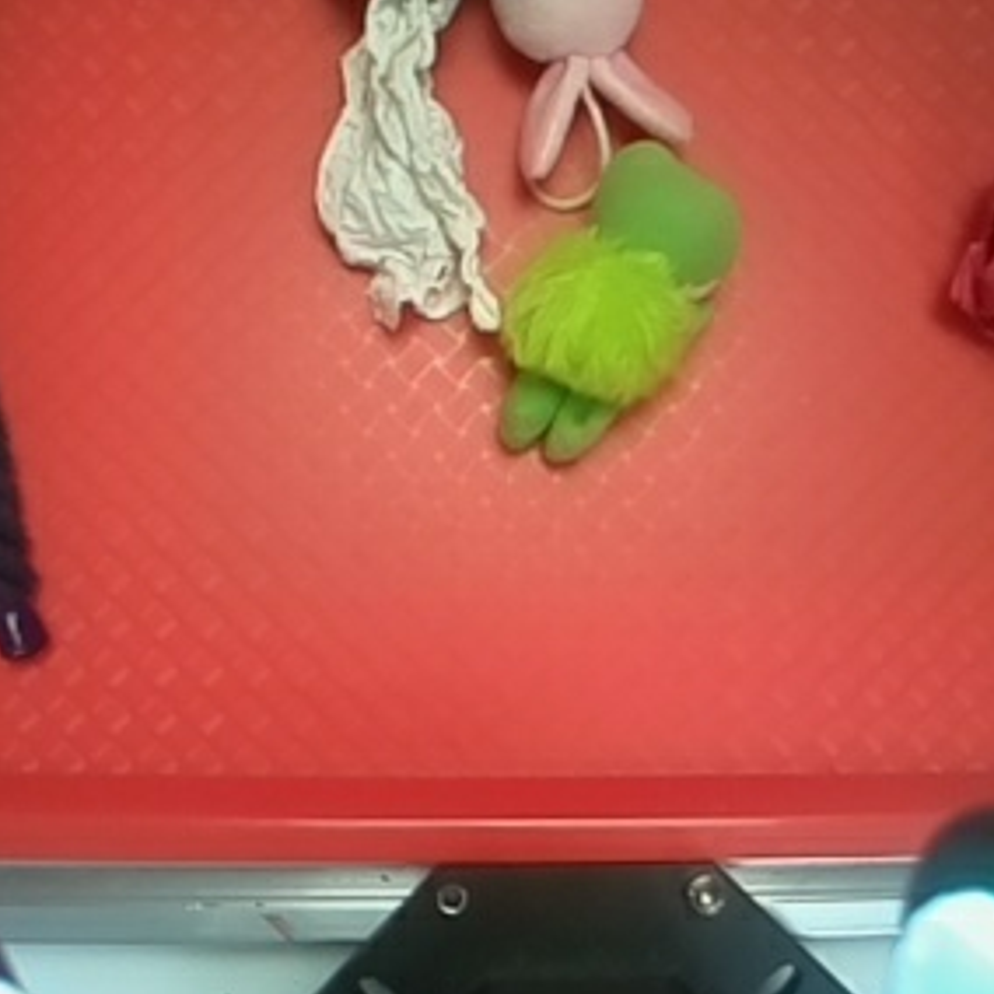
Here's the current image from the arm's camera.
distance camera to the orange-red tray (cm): 29.4
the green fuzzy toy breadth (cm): 4.2
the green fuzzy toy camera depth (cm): 26.1
